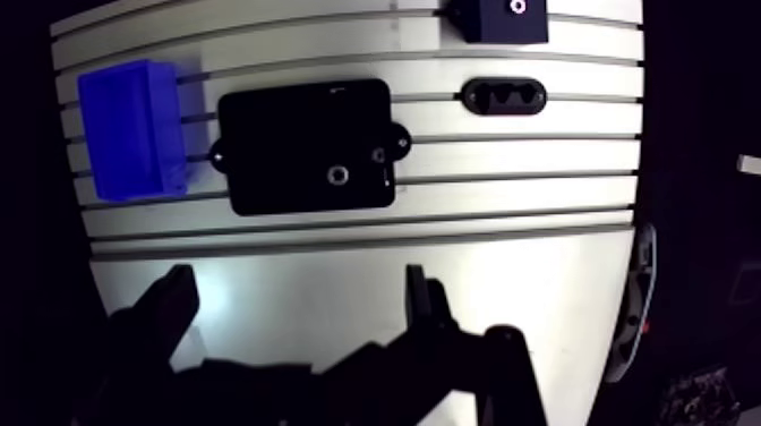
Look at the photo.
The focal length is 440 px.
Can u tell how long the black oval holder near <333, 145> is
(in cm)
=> 24.3 centimetres
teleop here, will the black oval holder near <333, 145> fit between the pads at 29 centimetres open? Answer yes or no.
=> Yes
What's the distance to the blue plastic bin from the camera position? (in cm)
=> 48.1 centimetres
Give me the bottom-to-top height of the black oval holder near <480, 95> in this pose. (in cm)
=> 3.4 centimetres
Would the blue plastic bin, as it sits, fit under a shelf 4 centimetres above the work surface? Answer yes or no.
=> No
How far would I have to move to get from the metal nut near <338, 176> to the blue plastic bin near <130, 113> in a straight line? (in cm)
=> 28.5 centimetres
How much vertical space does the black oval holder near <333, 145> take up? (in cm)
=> 1.6 centimetres
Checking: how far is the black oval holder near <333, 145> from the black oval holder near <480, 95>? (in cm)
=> 18.0 centimetres
